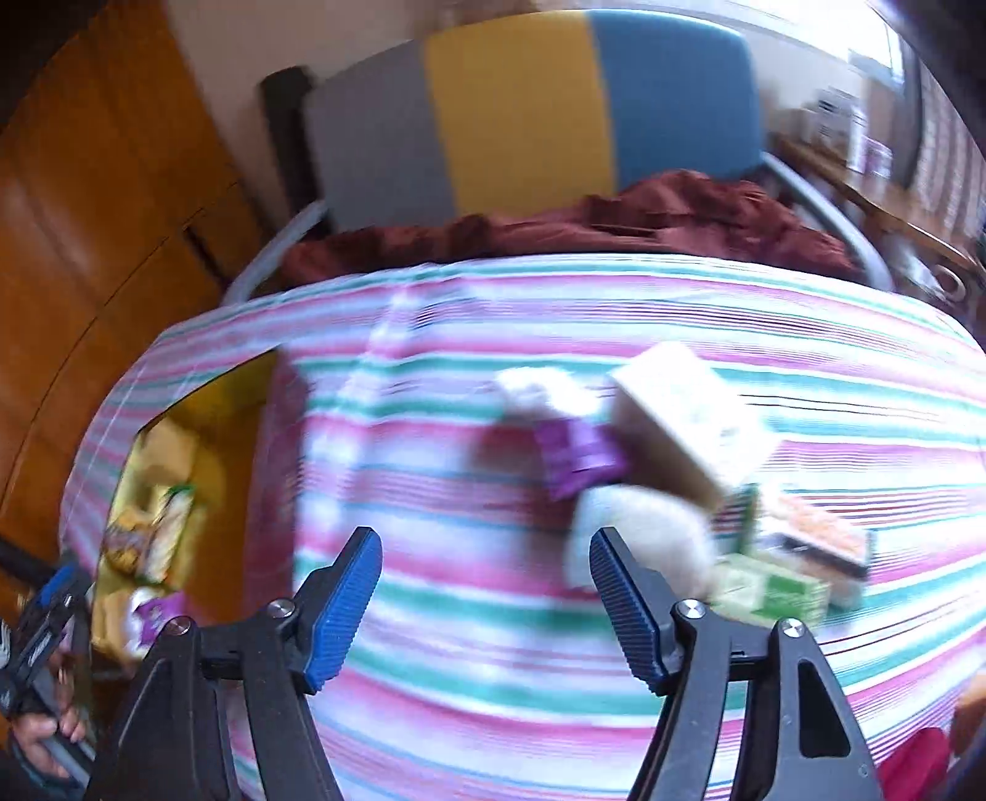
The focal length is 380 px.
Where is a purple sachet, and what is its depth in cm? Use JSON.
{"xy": [580, 457], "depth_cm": 19.6}
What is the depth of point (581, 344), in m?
0.287
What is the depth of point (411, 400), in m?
0.290
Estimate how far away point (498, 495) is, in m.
0.230
